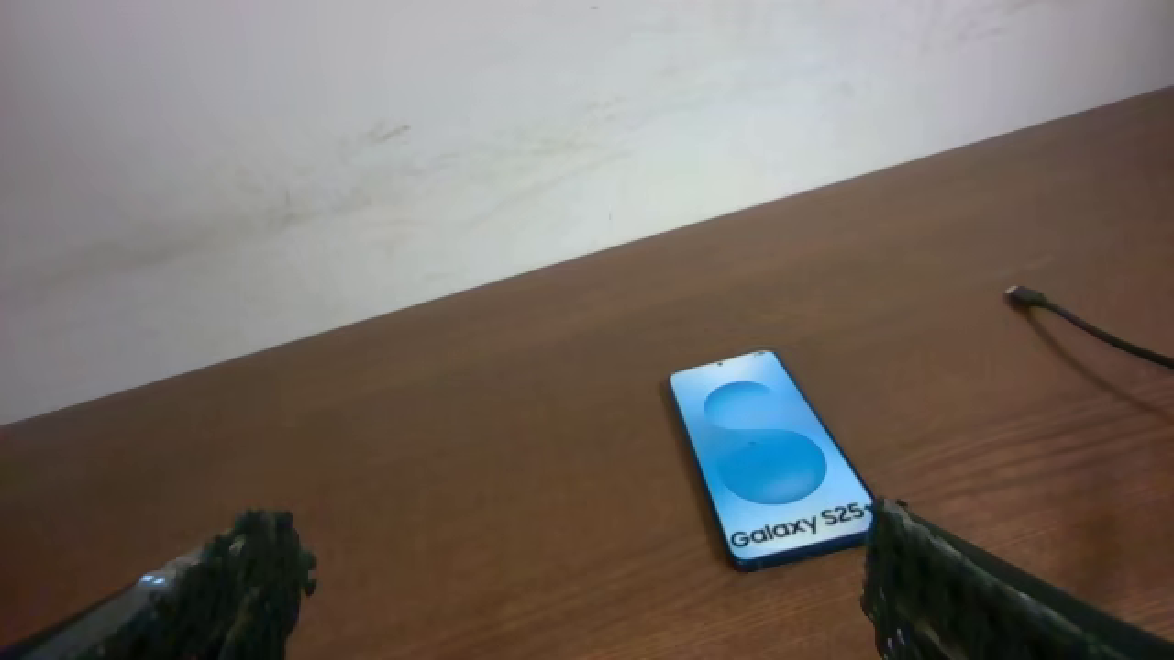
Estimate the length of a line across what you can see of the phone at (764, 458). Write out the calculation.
Physical size ~ 7.3 cm
Edge pixels: (704, 480), (829, 436)
Size in the image = sqrt((829 - 704)**2 + (480 - 436)**2) = 133 px
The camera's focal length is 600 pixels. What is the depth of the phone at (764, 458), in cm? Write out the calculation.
Distance = focal length * physical size / size in the image = 600 * 7.3 / 133 = 32.9 cm
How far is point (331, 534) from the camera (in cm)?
36.1
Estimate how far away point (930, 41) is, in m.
0.60
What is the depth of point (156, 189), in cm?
53.3
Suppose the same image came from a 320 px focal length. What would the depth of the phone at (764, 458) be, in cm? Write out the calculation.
Distance = focal length * physical size / size in the image = 320 * 7.3 / 133 = 17.6 cm
